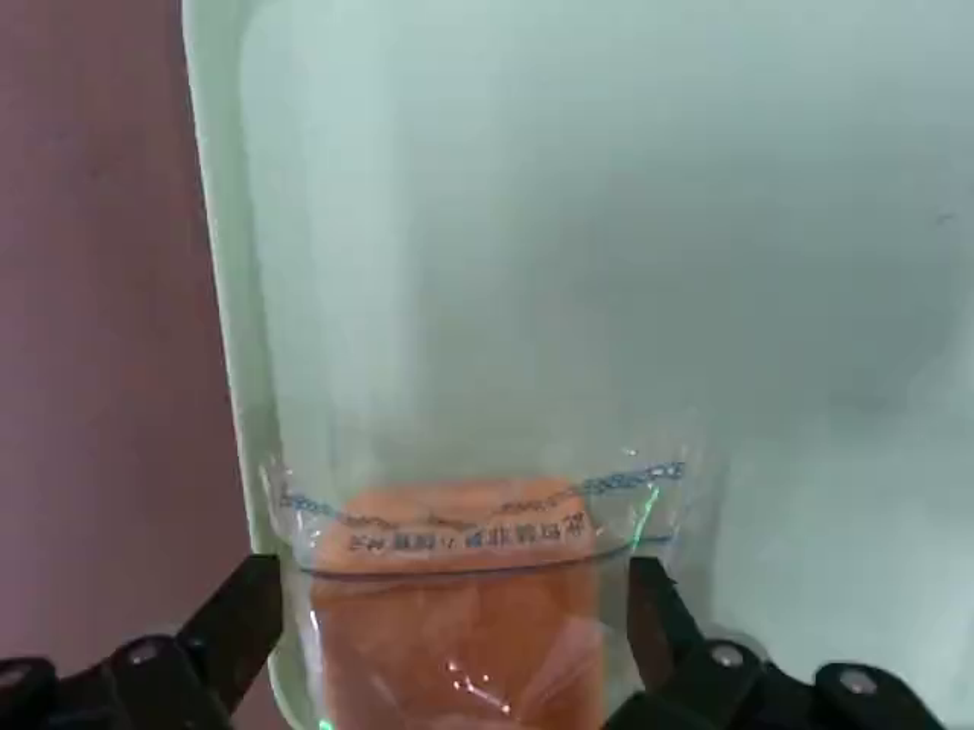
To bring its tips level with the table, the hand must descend 3.4 centimeters.
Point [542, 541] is 2.4 centimeters above the table.
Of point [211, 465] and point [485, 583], point [211, 465] is lower.
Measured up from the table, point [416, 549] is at 2.8 centimeters.
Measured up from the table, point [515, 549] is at 2.7 centimeters.
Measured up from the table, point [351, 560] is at 3.1 centimeters.
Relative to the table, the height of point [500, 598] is 2.9 centimeters.
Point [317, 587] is 3.1 centimeters above the table.
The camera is 17.9 centimeters above the table.
